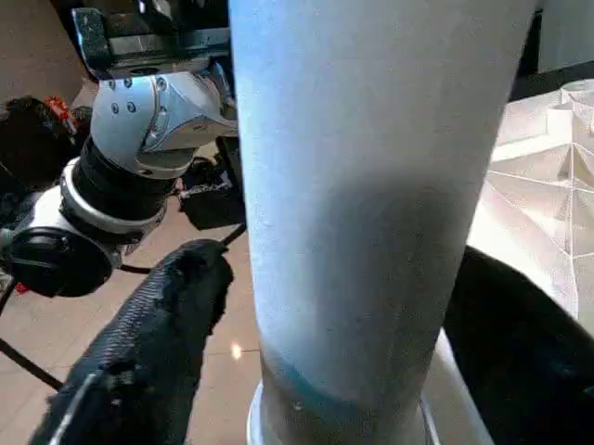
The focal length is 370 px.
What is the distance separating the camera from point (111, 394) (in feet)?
0.164

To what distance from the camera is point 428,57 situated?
4.9cm

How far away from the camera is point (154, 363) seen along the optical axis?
57 millimetres

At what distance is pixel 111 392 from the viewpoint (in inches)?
1.97

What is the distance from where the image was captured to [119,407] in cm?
5.0
